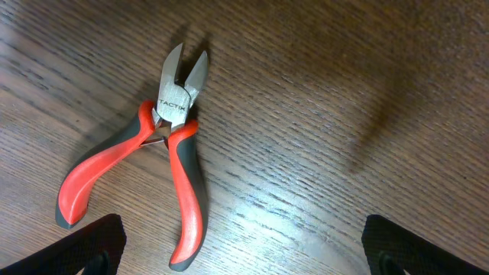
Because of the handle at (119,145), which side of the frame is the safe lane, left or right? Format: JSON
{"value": "right"}
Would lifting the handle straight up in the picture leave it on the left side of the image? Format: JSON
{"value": "yes"}
